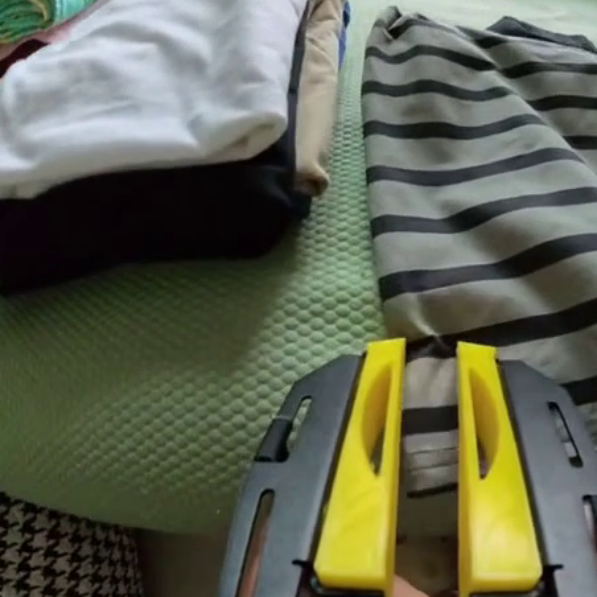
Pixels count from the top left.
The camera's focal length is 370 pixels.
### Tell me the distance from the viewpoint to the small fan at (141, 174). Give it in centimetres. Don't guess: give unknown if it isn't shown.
unknown

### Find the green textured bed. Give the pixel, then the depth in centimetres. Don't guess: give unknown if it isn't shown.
(152, 359), 22.4 centimetres

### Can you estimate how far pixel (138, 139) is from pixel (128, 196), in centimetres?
3.5 centimetres

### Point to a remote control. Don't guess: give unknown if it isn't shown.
unknown

